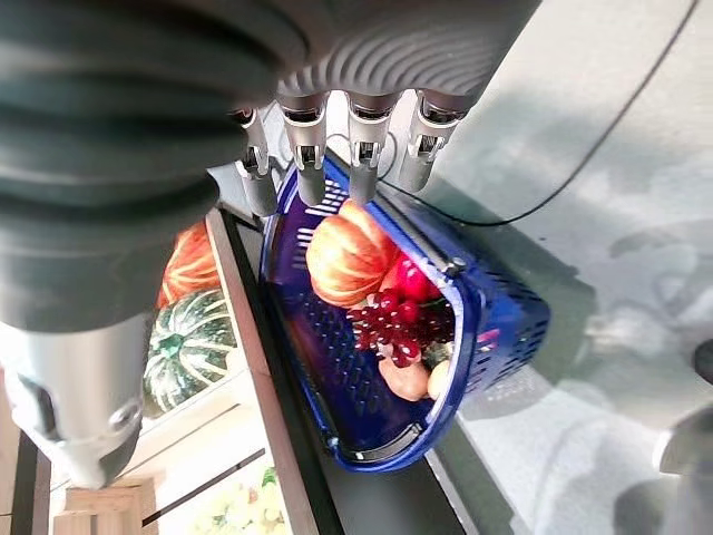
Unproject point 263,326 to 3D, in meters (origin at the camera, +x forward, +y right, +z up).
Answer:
(0.597, -0.133, -0.060)

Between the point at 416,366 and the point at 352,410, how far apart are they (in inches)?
4.74

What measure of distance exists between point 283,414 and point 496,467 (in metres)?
0.447

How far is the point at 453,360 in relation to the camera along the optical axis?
0.341 meters

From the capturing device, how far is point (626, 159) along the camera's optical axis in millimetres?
523

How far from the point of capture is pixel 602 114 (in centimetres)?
54.8

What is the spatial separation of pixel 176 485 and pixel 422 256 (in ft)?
1.919

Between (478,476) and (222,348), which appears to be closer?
(222,348)

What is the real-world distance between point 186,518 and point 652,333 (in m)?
0.768

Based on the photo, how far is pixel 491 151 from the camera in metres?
0.685

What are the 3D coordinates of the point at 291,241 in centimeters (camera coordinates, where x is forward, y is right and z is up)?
(68.2, -9.8, 9.5)

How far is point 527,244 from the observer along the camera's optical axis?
626mm

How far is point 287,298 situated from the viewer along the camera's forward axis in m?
0.672

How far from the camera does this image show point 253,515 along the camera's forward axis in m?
0.553

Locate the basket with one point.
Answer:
(334,367)

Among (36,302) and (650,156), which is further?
(650,156)

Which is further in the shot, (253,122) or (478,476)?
(478,476)

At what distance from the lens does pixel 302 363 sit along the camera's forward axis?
0.552 meters
